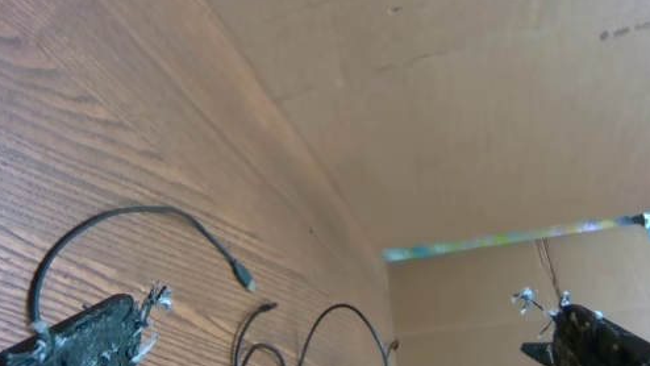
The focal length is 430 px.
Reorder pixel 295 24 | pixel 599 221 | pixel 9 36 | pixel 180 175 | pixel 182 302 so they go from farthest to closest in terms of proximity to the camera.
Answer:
pixel 599 221 > pixel 295 24 > pixel 180 175 > pixel 182 302 > pixel 9 36

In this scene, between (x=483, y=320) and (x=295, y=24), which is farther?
(x=483, y=320)

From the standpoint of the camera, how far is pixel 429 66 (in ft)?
2.166

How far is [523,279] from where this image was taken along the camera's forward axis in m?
1.132

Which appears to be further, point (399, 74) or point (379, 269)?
point (379, 269)

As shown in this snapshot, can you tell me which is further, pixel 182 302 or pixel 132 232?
pixel 182 302

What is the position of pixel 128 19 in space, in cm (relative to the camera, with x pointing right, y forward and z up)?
(-18.2, 40.1, 15.2)

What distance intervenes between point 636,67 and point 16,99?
80.5 centimetres

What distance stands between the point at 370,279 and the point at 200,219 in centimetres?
68.5

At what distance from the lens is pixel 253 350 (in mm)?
492

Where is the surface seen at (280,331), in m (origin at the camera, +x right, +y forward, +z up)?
(-0.056, 0.563, -0.191)

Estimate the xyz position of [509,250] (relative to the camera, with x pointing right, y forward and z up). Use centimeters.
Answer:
(52.4, 118.3, -19.2)

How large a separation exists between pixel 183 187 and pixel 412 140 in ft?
1.644

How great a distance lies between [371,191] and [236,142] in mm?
483

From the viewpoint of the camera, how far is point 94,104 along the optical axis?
1.131ft

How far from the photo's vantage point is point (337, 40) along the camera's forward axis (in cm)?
61.7

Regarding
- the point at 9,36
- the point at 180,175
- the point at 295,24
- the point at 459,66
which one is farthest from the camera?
the point at 459,66

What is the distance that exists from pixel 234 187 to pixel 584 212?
94.8cm

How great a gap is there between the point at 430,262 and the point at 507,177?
42.2 cm

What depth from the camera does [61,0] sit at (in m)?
0.332

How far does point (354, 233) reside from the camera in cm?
101.3

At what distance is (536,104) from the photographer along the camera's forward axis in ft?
2.396

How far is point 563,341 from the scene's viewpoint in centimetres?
9.0
